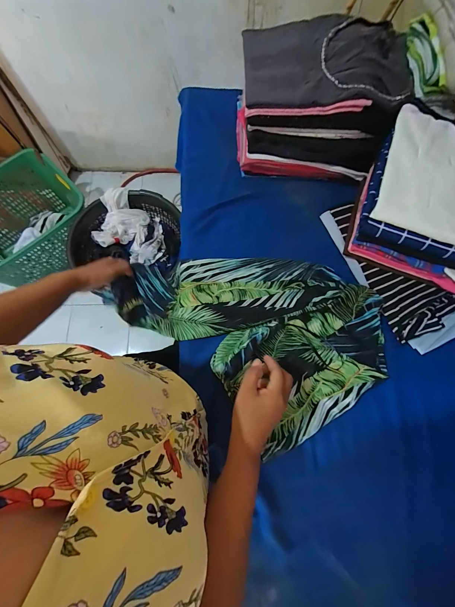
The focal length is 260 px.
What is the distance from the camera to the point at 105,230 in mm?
1158

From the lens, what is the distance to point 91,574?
14.0 cm

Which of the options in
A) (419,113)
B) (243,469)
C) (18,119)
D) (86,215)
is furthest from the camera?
(18,119)

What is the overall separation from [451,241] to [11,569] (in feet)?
1.877

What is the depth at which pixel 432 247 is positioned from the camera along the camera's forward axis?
419mm

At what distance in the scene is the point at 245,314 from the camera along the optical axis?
47.2 cm

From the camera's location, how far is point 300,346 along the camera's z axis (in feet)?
1.518

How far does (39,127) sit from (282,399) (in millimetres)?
1824

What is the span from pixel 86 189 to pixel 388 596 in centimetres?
197.4

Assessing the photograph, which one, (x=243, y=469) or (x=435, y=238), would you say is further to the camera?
(x=435, y=238)

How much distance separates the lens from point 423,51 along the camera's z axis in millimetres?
515

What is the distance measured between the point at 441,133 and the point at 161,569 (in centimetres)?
65.3

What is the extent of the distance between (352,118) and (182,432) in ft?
1.898

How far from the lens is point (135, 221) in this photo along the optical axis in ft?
3.827

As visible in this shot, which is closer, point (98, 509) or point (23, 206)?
point (98, 509)

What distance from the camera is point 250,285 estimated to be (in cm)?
50.1

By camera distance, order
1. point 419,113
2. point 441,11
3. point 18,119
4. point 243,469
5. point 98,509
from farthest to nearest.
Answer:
point 18,119, point 441,11, point 419,113, point 243,469, point 98,509

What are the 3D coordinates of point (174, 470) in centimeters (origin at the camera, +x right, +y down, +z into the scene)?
(-4.7, 14.7, 22.6)

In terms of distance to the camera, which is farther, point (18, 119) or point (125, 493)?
point (18, 119)

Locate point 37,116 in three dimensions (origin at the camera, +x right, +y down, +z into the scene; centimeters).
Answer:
(-96.4, -95.3, 131.0)

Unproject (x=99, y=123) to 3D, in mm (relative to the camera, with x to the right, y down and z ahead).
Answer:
(-682, -959, 1371)

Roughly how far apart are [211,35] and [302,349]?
123.6cm

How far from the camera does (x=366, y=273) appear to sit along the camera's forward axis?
502mm
